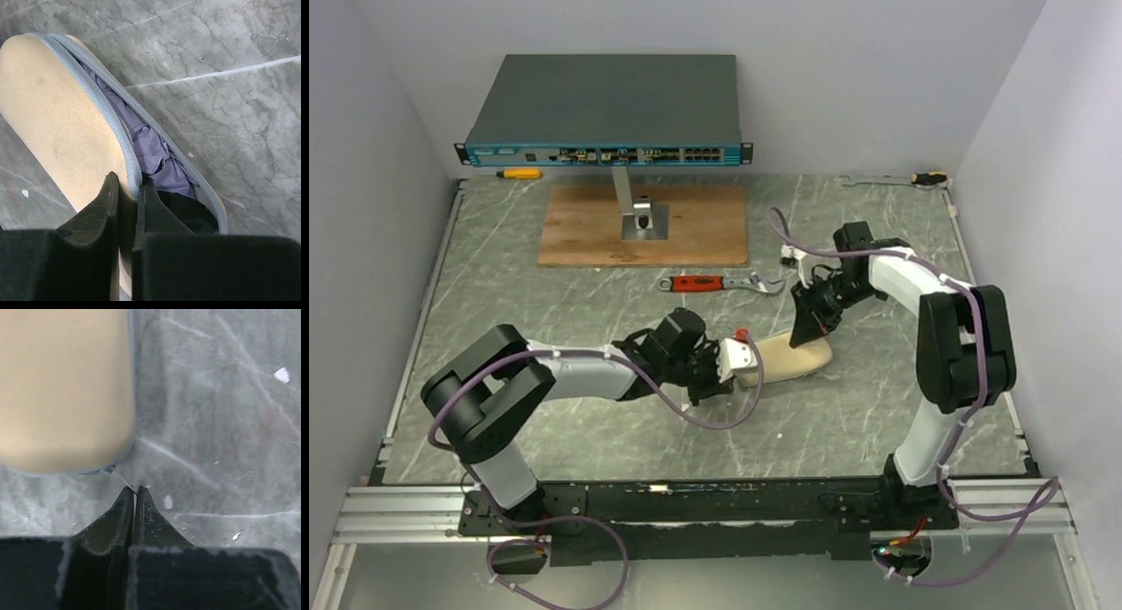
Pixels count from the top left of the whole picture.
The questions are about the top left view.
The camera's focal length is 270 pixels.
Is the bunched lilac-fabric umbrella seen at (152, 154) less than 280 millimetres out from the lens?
yes
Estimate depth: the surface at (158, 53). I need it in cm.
17.3 centimetres, roughly.
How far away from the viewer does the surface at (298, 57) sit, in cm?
That's 14.1 centimetres.
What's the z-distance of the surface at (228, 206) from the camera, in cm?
The camera is 18.0 centimetres from the surface at (228, 206).
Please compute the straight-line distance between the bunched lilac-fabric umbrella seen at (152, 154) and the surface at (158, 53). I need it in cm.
roughly 6.5 centimetres
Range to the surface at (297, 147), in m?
Its depth is about 0.152 metres.
